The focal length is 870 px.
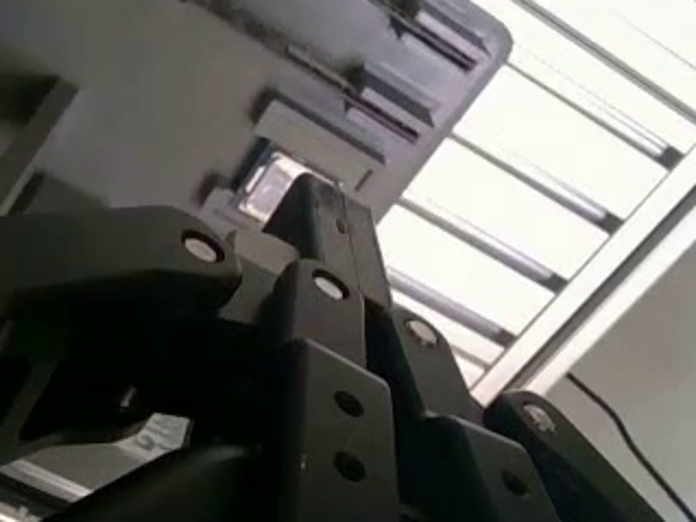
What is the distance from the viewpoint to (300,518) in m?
0.07

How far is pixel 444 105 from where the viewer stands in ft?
1.20

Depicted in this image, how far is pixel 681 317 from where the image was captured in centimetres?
107.2

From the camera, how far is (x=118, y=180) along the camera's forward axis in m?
0.38

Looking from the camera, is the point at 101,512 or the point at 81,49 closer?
the point at 101,512

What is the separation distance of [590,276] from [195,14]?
0.22 meters

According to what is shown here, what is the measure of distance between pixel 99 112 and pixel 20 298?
292 mm

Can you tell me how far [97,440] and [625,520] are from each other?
0.204ft

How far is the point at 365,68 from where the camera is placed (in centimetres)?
35.2

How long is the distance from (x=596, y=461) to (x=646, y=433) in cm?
121.2

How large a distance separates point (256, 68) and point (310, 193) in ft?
0.69

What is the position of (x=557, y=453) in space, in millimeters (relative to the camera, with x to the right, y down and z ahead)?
(26, 24, 110)

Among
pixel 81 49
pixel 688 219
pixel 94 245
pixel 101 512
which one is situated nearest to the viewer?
pixel 101 512

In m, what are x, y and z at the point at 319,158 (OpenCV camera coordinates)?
(-0.013, -0.044, 0.367)

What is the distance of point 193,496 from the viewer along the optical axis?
0.08 metres

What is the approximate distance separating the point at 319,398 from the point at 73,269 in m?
0.03

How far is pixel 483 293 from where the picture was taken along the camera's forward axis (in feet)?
1.41

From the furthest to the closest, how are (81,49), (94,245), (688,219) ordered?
(688,219) > (81,49) > (94,245)

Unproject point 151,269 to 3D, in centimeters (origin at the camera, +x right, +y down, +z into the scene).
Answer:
(-2.3, 0.1, 10.0)

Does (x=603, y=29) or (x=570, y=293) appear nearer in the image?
(x=603, y=29)

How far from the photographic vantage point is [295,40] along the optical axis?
13.66 inches

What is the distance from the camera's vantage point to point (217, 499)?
0.08 metres

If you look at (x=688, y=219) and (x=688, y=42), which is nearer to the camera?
(x=688, y=42)
